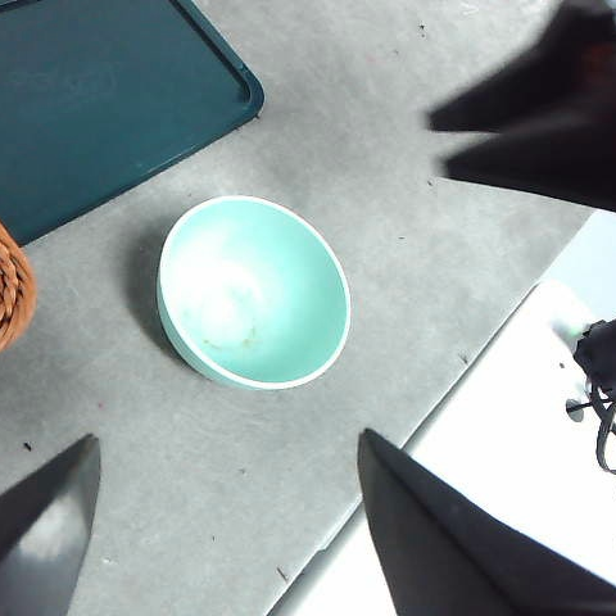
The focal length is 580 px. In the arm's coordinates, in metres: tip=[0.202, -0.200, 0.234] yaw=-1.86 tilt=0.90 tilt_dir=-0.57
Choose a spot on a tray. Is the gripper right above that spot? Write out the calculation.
Tray: at (68, 103)
Going straight down, the gripper lands at: (96, 551)
Gap right in the image ~ -0.051 m
Gap up in the image ~ 0.277 m
Image right, in the arm's axes = (cos(yaw), sin(yaw)) = (cos(-1.86), sin(-1.86)) = (-0.285, -0.958)
Image up, in the arm's axes = (-sin(yaw), cos(yaw)) = (0.958, -0.285)
Move = gap right * image right + gap up * image up = -0.051 * (-0.285, -0.958) + 0.277 * (0.958, -0.285) = (0.280, -0.030) m
New position = tip + move = (0.202, -0.200) + (0.280, -0.030) = (0.482, -0.230) m
Length of the move = sqrt(0.280**2 + (-0.030)**2) = 0.282 m
Lined up (within 0.02 m)? 0.282 >= 0.02, so no
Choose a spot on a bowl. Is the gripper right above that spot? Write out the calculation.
Bowl: at (256, 293)
Going straight down, the gripper lands at: (96, 551)
Gap right in the image ~ 0.090 m
Gap up in the image ~ 0.167 m
Image right, in the arm's axes = (cos(yaw), sin(yaw)) = (cos(-1.86), sin(-1.86)) = (-0.285, -0.958)
Image up, in the arm's axes = (-sin(yaw), cos(yaw)) = (0.958, -0.285)
Move = gap right * image right + gap up * image up = 0.090 * (-0.285, -0.958) + 0.167 * (0.958, -0.285) = (0.134, -0.134) m
New position = tip + move = (0.202, -0.200) + (0.134, -0.134) = (0.336, -0.334) m
Length of the move = sqrt(0.134**2 + (-0.134)**2) = 0.190 m
Lined up (within 0.02 m)? 0.190 >= 0.02, so no
